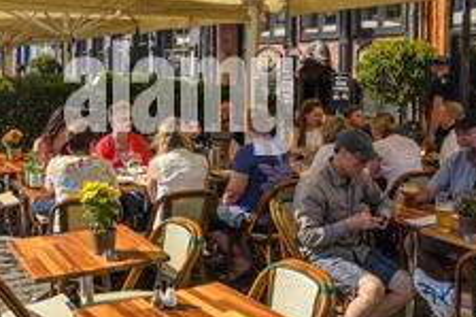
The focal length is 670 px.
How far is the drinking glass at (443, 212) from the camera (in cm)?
441.4
